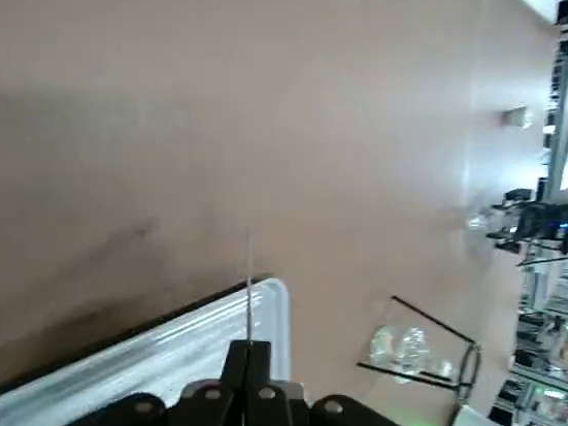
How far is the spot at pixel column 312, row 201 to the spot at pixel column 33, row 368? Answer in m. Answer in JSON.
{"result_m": 0.273}

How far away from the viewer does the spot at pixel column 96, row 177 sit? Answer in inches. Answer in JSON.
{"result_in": 9.3}

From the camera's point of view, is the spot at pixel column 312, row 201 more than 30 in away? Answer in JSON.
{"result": false}

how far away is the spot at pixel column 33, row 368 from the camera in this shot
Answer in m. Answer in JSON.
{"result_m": 0.219}

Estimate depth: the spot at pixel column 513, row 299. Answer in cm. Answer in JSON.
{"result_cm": 135.7}

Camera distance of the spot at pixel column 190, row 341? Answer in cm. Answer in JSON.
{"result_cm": 30.2}

